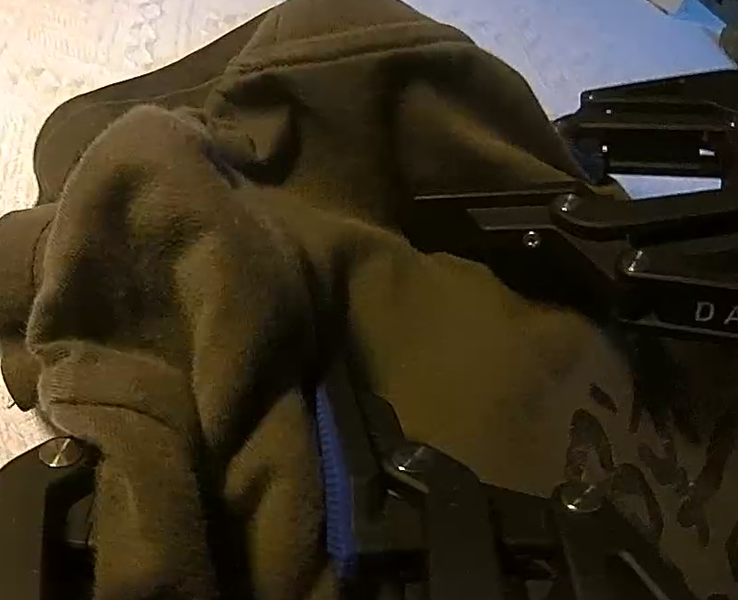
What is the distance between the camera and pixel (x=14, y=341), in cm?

Maybe 10.2cm.

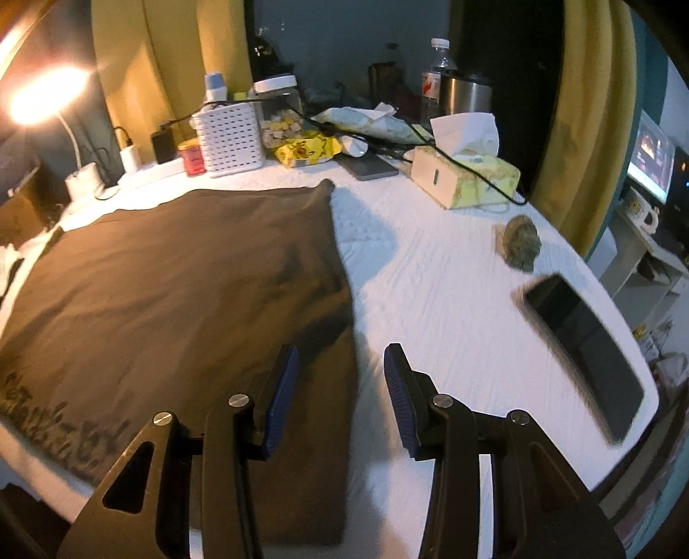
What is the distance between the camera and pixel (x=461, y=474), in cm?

Maybe 4.5cm.

